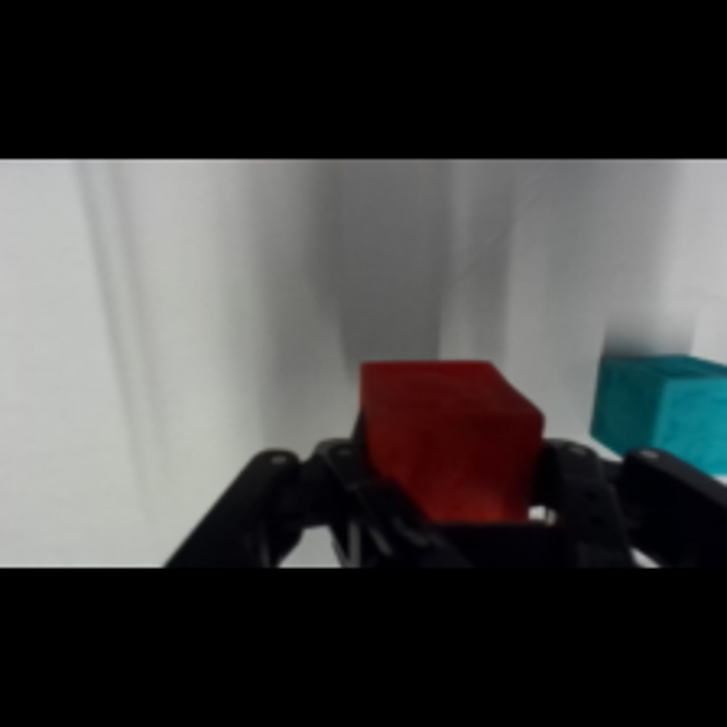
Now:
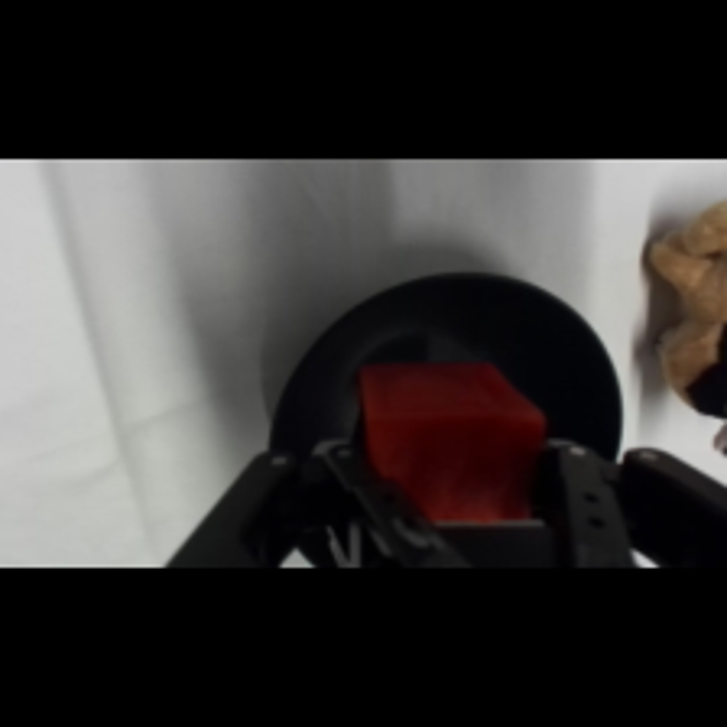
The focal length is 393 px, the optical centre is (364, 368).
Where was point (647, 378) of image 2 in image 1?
out of view
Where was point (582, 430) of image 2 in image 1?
out of view
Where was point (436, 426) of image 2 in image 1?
moved
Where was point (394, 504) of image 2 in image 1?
on the gripper
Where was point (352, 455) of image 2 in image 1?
on the gripper
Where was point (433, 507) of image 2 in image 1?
moved
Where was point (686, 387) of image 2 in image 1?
out of view
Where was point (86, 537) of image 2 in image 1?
out of view
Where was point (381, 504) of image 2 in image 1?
on the gripper
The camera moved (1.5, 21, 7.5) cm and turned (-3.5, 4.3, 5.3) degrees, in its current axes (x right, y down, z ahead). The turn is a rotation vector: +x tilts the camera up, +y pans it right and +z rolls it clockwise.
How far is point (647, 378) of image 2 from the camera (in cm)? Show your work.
In image 1: out of view, so can't triangulate
Estimated depth ≈ 25.8 cm
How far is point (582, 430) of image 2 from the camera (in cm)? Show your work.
In image 1: out of view, so can't triangulate
Estimated depth ≈ 20.1 cm
